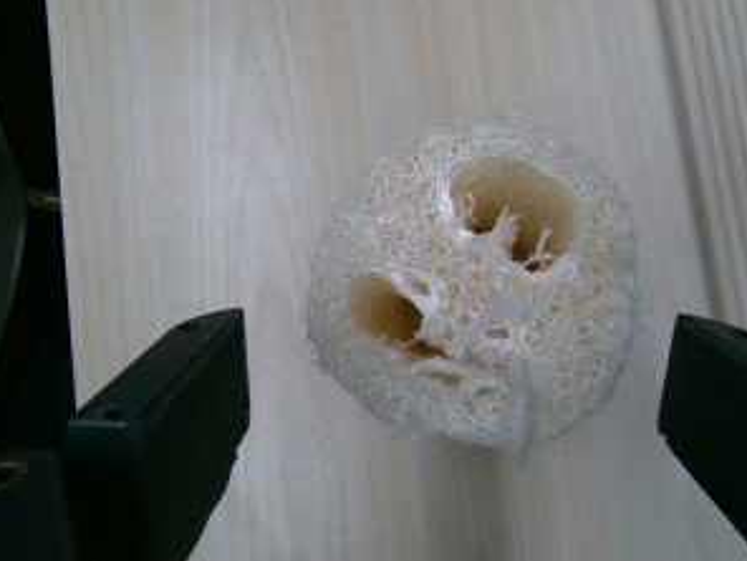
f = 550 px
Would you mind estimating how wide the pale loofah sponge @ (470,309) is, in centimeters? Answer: 5.7 centimeters
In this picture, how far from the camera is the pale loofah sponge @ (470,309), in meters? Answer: 0.097 meters
